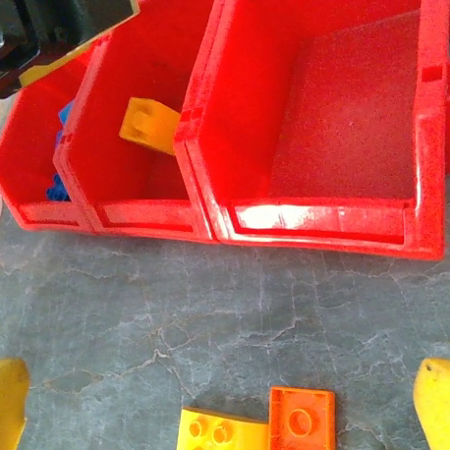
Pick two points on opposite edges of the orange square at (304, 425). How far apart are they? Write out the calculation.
Real size ≈ 3.3 cm
Edge pixels: (269, 425), (335, 425)
Size in the image = 335 - 269 = 66 px
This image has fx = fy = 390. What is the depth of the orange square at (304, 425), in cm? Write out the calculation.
Distance = focal length · real size / size in the image = 390 · 3.3 / 66 = 19.5 cm
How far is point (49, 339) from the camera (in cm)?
34.2
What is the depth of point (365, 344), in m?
0.197
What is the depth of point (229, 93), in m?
0.219
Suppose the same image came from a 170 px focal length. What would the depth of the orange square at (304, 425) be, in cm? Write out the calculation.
Distance = focal length · real size / size in the image = 170 · 3.3 / 66 = 8.5 cm
